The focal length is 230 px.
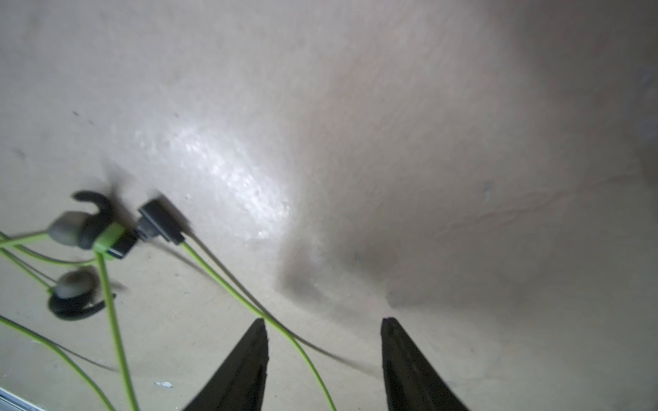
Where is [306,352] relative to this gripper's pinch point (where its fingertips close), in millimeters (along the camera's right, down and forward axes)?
(-10, 25, 30)

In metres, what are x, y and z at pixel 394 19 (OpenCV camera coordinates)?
(0.020, -0.050, 0.067)

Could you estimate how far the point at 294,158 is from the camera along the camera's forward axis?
0.281 ft

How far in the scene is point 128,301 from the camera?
4.84 inches

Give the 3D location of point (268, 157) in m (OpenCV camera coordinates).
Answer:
(-0.021, -0.016, 0.086)

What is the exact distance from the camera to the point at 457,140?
0.078 m

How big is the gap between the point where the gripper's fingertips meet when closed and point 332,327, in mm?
23

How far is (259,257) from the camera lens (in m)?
0.104

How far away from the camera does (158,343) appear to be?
134mm

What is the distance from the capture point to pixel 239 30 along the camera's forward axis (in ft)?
0.235

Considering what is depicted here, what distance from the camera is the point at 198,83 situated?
78 millimetres

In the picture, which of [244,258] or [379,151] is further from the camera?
[244,258]

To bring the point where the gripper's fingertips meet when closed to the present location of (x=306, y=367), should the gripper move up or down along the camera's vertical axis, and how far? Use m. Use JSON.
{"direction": "down", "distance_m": 0.035}

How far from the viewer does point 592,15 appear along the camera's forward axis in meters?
0.063

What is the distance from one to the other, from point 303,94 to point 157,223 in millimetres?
76

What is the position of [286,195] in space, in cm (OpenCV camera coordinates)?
(-1.5, -0.3, 9.1)

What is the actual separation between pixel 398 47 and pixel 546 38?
4.1 centimetres

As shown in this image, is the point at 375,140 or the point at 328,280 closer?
the point at 375,140

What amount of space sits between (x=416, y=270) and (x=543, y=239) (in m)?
0.048

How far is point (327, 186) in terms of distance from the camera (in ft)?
0.290

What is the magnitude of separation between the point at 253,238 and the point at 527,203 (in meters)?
0.108

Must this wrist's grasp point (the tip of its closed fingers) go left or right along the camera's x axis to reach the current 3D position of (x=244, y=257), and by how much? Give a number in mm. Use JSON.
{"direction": "left", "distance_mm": 37}

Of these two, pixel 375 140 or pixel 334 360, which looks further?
pixel 334 360

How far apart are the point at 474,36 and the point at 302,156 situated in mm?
62

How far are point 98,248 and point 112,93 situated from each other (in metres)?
0.058
